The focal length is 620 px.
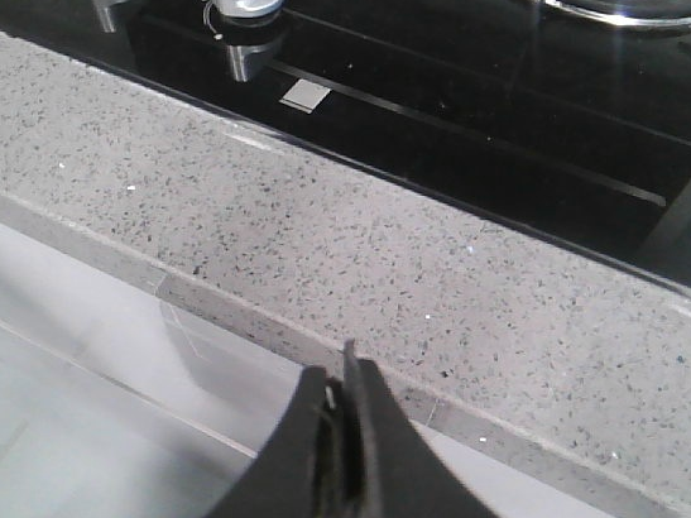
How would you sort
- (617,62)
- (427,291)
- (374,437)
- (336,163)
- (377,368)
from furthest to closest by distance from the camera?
(617,62)
(336,163)
(427,291)
(377,368)
(374,437)

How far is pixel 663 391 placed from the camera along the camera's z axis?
24.7cm

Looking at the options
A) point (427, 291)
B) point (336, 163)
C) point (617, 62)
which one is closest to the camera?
point (427, 291)

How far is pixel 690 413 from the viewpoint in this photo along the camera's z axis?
243 mm

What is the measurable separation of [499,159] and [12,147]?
237 millimetres

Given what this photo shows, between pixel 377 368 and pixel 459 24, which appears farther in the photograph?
pixel 459 24

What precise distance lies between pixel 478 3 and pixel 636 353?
215mm

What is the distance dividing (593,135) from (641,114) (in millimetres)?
30

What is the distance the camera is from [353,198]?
29.1cm

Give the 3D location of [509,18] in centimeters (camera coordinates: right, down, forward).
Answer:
(9.2, -13.5, 35.1)

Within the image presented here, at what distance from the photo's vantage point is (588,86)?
32.5 cm

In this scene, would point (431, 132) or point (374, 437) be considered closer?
point (374, 437)

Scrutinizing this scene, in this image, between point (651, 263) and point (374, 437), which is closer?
point (374, 437)

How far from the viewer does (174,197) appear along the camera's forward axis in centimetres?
28.9

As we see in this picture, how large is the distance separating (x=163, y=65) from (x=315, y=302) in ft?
0.530

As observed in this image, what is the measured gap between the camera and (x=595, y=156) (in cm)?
30.1

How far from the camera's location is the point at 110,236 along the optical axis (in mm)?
278

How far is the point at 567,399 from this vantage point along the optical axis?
24.4cm

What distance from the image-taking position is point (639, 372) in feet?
0.823

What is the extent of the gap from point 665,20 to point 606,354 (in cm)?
20.5

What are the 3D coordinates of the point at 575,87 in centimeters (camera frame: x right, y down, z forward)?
(11.9, -8.8, 32.4)

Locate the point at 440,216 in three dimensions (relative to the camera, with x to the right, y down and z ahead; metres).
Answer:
(0.044, -0.020, 0.287)

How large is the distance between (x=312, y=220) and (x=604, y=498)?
0.160 metres
